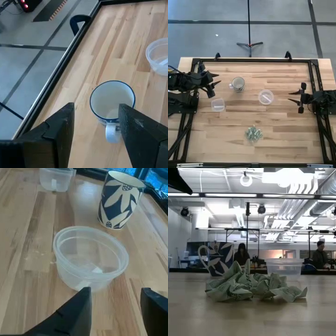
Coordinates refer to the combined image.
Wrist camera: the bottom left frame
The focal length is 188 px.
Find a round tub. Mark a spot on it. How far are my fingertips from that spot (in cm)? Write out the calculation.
Where the fingertips would meet: at (117, 294), depth ≈ 10.9 cm
Round tub: at (90, 262), depth ≈ 31.7 cm
Ahead = object depth − fingertip depth = 31.7 − 10.9 = 20.8 cm
Right of the fingertips ≈ -2.6 cm
Down from the fingertips ≈ -1.8 cm
Total distance = √(ahead² + right² + down²) = √(20.8² + (-2.6)² + (-1.8)²) = 21.0 cm
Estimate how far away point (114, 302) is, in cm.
26.8
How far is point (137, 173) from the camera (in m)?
2.483
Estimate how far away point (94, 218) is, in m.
0.445
